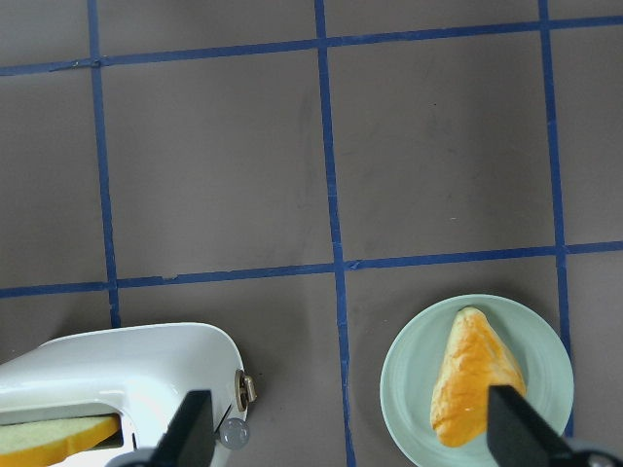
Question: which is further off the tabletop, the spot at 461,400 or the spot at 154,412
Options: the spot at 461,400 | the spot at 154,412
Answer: the spot at 154,412

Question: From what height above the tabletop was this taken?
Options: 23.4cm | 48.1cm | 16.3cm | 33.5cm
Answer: 48.1cm

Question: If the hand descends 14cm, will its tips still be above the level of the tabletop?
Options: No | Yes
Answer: Yes

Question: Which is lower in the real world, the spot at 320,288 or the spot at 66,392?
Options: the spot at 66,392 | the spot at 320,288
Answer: the spot at 320,288

